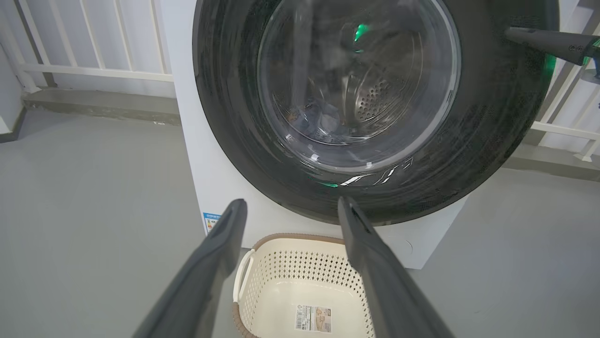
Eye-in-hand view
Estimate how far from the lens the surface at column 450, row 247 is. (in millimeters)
Approximately 657 mm
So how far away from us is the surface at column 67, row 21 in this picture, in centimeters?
Approximately 100.7 cm
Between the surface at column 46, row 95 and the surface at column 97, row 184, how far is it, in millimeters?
Approximately 956 mm
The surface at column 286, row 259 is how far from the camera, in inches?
Approximately 20.7 in
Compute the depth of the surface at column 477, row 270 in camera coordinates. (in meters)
Approximately 0.593 m
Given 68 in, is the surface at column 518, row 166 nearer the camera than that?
Yes
